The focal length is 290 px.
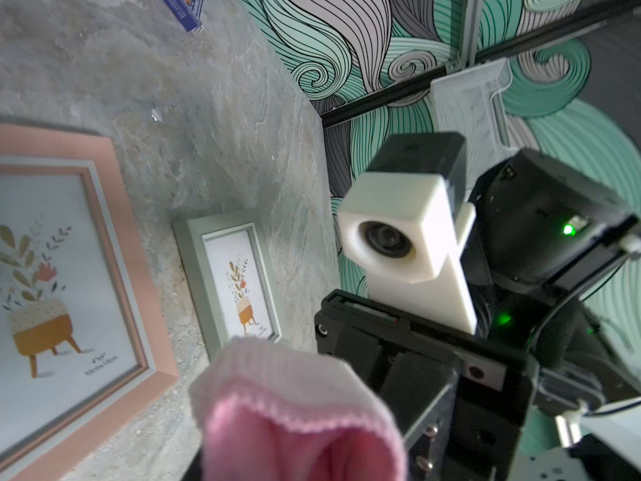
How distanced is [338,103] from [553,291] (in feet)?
2.489

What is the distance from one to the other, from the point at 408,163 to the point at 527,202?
0.100 meters

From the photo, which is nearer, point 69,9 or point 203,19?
point 69,9

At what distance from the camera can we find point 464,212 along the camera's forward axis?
0.126 meters

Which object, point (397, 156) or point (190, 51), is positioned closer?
point (397, 156)

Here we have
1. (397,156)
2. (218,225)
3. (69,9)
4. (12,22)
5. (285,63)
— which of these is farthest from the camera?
(285,63)

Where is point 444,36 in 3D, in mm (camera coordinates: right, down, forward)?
(279, -436, 704)

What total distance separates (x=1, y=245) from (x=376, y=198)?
0.211m

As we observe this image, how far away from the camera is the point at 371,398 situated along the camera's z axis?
0.070 metres

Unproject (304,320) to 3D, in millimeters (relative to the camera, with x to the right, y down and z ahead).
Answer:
(-32, 135, 523)

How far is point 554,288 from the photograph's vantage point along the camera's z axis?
19.1 cm

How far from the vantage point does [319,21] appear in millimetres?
595

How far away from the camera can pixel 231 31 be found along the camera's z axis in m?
0.450

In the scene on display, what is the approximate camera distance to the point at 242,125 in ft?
1.414

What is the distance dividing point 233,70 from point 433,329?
44.4 cm

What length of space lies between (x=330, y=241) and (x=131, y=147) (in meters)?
0.542

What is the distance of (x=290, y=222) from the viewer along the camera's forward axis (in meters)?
0.531

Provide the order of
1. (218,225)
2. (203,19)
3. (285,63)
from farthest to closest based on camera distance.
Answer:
(285,63)
(203,19)
(218,225)

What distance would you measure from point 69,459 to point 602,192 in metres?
0.341

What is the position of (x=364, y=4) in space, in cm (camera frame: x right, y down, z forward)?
(8.3, -43.4, 58.9)

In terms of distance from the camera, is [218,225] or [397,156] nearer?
[397,156]

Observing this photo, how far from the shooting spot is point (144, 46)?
0.278 metres

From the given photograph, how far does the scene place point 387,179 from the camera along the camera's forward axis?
4.29 inches
